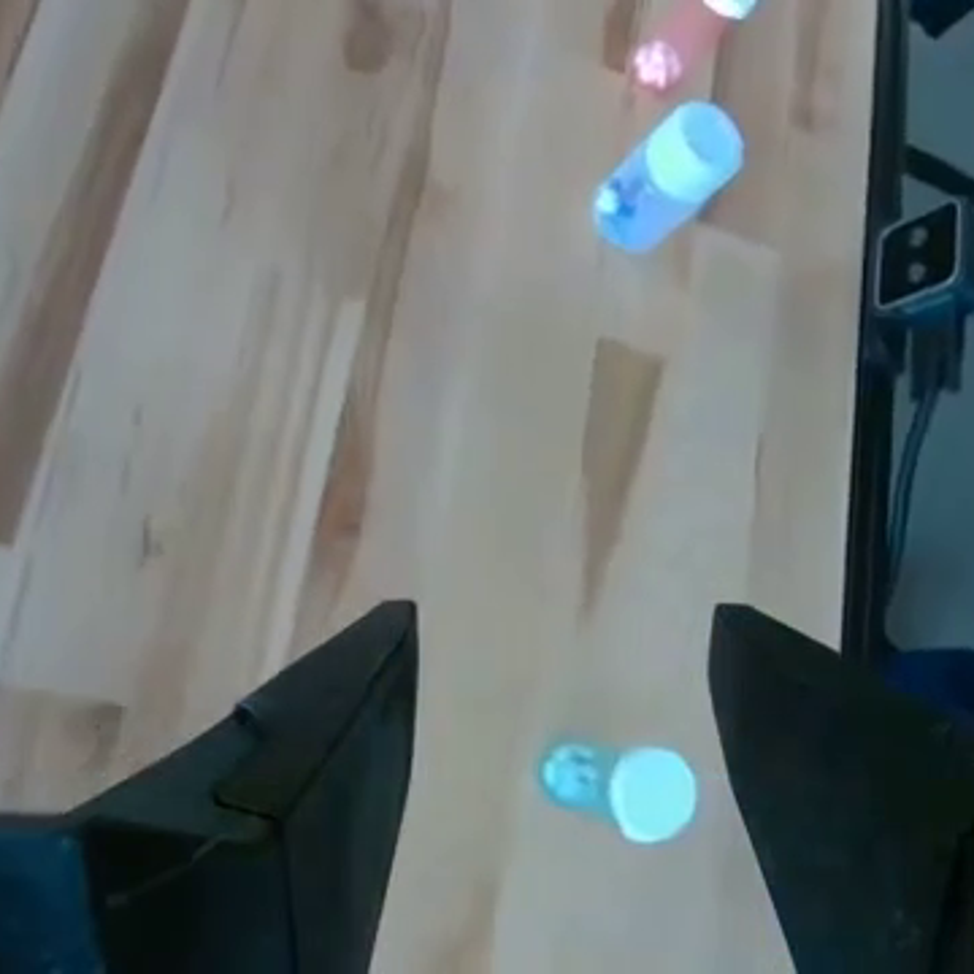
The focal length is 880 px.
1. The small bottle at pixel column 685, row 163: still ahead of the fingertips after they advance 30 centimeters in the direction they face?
no
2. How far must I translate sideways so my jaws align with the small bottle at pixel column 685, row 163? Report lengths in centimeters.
5.5 centimeters to the right
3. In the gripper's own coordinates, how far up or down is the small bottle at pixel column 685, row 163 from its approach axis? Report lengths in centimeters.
6.0 centimeters up
